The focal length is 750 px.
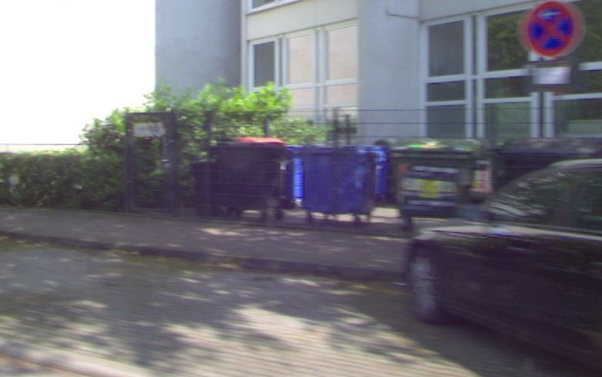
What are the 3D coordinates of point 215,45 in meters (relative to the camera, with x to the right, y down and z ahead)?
(-2.72, -4.33, 23.45)

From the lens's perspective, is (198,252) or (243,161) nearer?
(198,252)

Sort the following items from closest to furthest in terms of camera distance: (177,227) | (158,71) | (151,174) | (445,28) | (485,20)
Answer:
(177,227) < (151,174) < (485,20) < (445,28) < (158,71)

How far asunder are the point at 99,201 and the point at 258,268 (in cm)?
595

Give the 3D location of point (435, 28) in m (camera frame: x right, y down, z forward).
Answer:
(3.33, -3.85, 18.91)

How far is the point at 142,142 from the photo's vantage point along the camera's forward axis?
15.1 m

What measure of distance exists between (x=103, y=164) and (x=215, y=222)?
9.86ft

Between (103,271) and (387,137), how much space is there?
10.2 meters

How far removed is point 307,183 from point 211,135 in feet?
6.61

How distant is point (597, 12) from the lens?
55.6 ft

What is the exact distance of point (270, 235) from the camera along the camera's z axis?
1203cm

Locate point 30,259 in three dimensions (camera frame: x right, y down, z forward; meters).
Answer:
(-3.65, 0.92, 10.02)

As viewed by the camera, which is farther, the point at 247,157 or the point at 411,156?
the point at 247,157

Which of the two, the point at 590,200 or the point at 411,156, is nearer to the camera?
the point at 590,200

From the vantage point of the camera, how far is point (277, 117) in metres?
16.8

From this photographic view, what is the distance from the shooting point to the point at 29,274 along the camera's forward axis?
345 inches

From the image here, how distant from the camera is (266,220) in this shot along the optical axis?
1322 cm

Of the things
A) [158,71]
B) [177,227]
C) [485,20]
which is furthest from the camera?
[158,71]

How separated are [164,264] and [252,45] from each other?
13098mm

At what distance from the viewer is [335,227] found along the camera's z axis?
40.3 feet

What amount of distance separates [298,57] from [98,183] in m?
10.1

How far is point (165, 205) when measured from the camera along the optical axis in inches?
598

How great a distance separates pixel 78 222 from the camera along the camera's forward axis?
44.6ft
